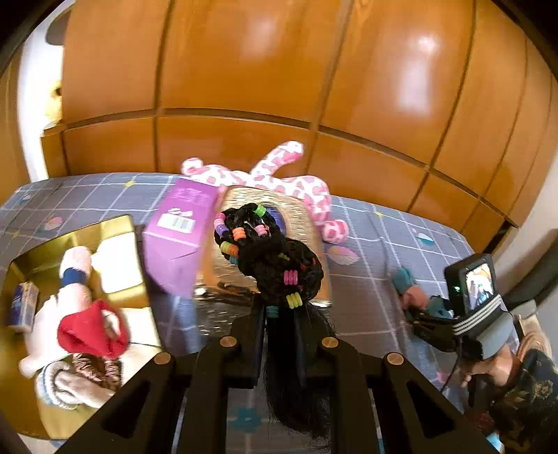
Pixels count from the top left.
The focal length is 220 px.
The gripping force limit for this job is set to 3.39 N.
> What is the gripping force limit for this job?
3.39 N
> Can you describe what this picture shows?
A bundle of black hair-like strands with colourful bands is in front of a gripper, above a patterned fabric surface with soft toys and boxes, and orange-brown wooden panels stand behind.
> Camera distance of the wooden cabinet at (279, 70)?
Roughly 34.3 centimeters.
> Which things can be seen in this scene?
There is a black hair-like bundle with coloured bands, a purple carton, a tan rounded object, a pink-and-white spotted soft item, an open box of soft toys and a black gripper-like device.
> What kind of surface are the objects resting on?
They are resting on a surface covered with grey-blue patterned fabric.
> Find the depth of the purple carton at (181, 231).
Roughly 19.5 centimeters.
> What's the camera's distance to the spot at pixel (231, 104)?
Roughly 39.4 centimeters.
